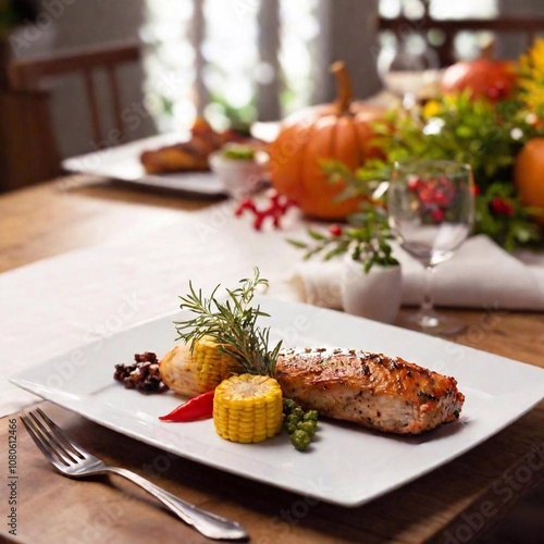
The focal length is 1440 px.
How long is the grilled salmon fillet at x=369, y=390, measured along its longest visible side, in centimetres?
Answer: 13.6
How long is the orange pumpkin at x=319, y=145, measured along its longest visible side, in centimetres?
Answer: 16.8
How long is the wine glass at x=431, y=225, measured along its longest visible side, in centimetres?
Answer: 15.3
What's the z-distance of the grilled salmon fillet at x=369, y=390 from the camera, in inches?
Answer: 41.2
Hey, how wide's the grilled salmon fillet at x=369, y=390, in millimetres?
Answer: 52
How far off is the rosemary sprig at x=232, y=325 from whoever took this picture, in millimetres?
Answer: 1090
